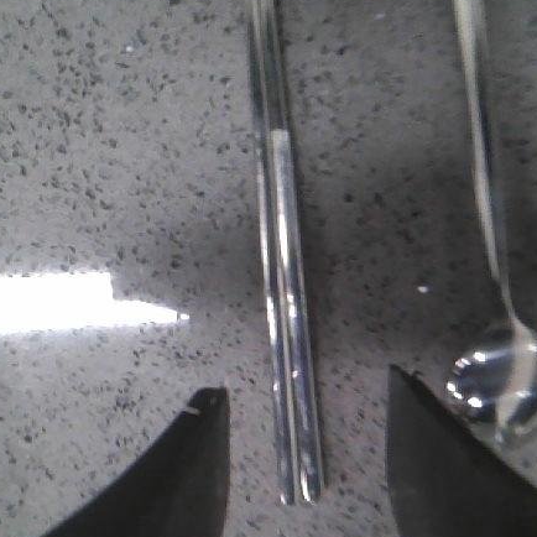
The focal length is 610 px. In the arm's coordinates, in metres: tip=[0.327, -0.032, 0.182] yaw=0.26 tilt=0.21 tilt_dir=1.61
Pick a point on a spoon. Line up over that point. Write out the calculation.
Spoon: pixel (504, 386)
Going straight down, the gripper lands at: (302, 334)
Gap right in the picture: about 0.063 m
Gap up in the picture: about -0.019 m
Picture right, in the arm's axes = (cos(yaw), sin(yaw)) = (cos(0.26), sin(0.26)) = (0.966, 0.257)
Picture up, in the arm's axes = (-sin(yaw), cos(yaw)) = (-0.257, 0.966)
Move = gap right * picture right + gap up * picture up = 0.063 * (0.966, 0.257) + (-0.019) * (-0.257, 0.966) = (0.066, -0.002) m
Goal = tip + move = (0.327, -0.032) + (0.066, -0.002) = (0.393, -0.034) m
Distance to move = sqrt(0.066^2 + (-0.002)^2) = 0.066 m
Already lined up (within 0.02 m)? 0.066 >= 0.02, so no
